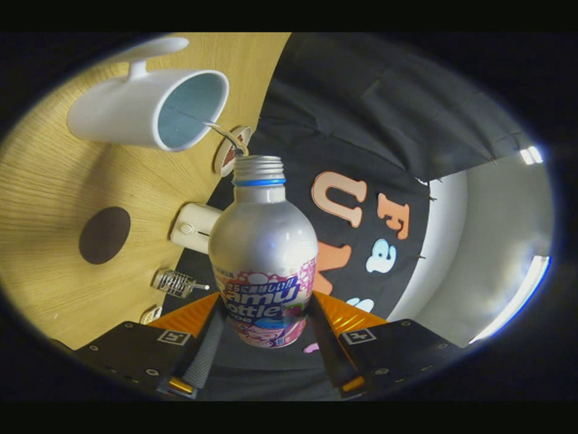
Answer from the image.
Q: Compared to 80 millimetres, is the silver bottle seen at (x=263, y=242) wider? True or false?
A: False
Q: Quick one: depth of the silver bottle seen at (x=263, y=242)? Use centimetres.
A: 9.3 centimetres
